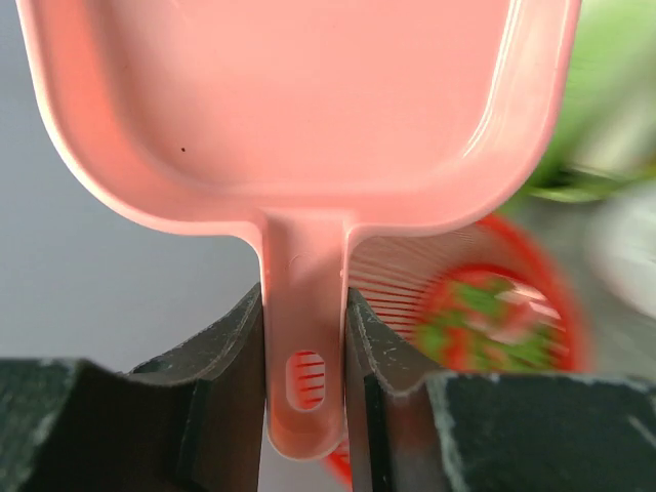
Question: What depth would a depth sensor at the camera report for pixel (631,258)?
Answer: 12.7 inches

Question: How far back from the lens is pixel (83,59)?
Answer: 4.6 inches

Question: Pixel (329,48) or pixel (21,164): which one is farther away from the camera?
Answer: pixel (21,164)

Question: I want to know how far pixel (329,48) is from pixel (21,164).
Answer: 17.7 inches

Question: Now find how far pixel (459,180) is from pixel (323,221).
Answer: 1.8 inches

